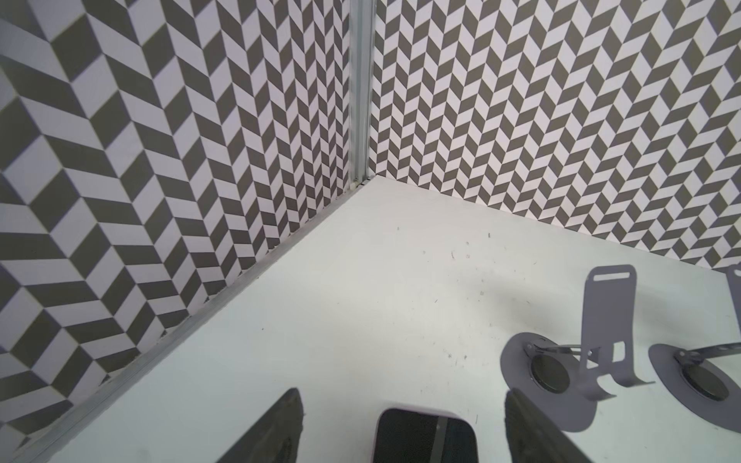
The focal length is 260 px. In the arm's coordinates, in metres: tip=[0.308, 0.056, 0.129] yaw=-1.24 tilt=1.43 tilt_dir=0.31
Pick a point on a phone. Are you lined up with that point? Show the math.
Phone: at (427, 435)
Where the gripper would land if lowered vertically: below the image
Gap right in the image ≈ 0.034 m
Gap up in the image ≈ 0.034 m
Image right, in the arm's axes = (cos(yaw), sin(yaw)) = (cos(-1.24), sin(-1.24)) = (0.325, -0.946)
Image up, in the arm's axes = (-sin(yaw), cos(yaw)) = (0.946, 0.325)
Move = gap right × image right + gap up × image up = 0.034 × (0.325, -0.946) + 0.034 × (0.946, 0.325) = (0.043, -0.021) m
Goal = tip + move = (0.308, 0.056) + (0.043, -0.021) = (0.351, 0.035) m
Length of the move = √(0.043² + (-0.021)²) = 0.048 m
Lined up (within 0.02 m)? 0.048 ≥ 0.02, so no
